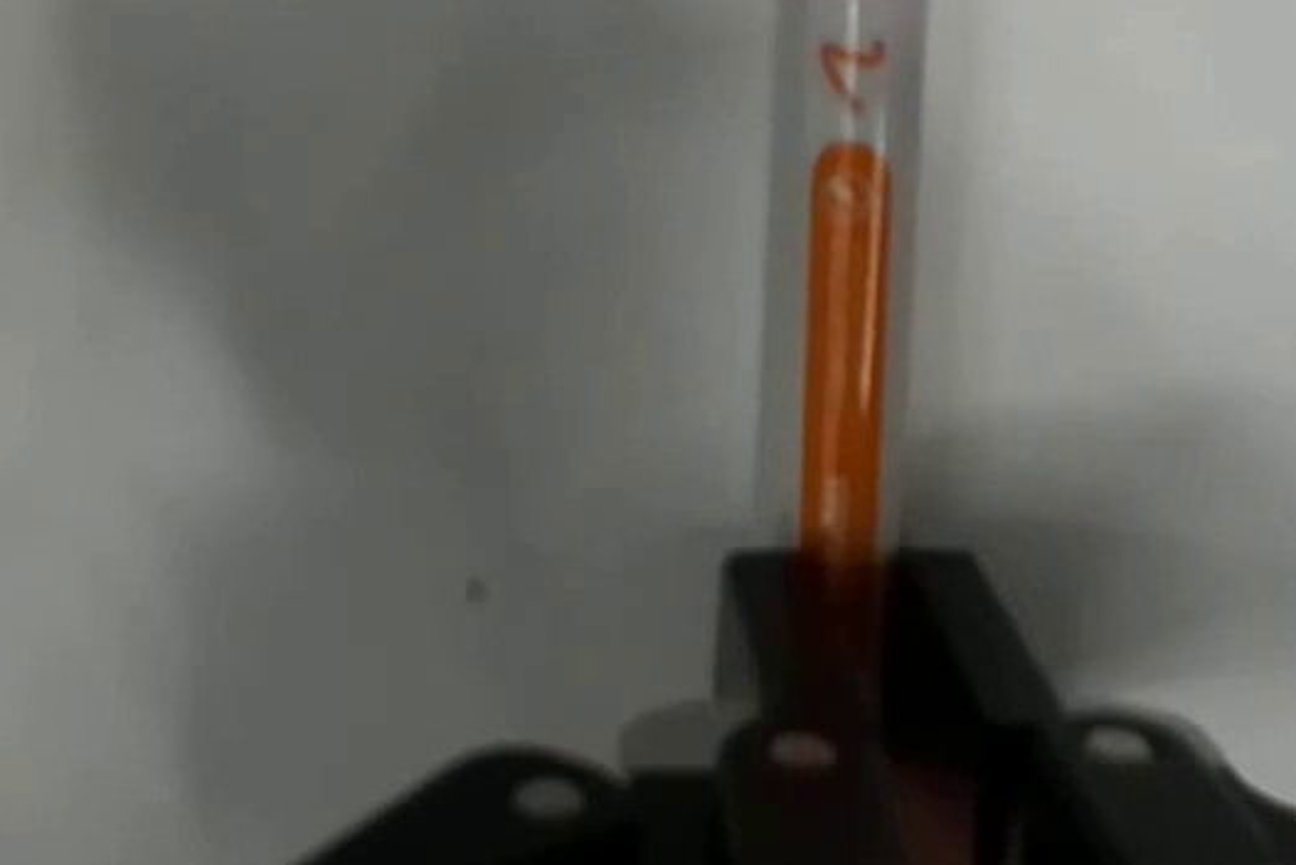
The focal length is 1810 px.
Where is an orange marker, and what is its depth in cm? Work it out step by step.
Location: (851, 45)
Edge pixels: (775, 234), (908, 242)
Apparent size = √((908 − 775)² + (242 − 234)²) = 133 px
True size ≈ 1.2 cm
Distance = focal length × true size / apparent size = 1810 × 1.2 / 133 = 16.3 cm
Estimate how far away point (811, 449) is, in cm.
16.5
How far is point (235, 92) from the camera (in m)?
0.165
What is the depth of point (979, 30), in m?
0.168
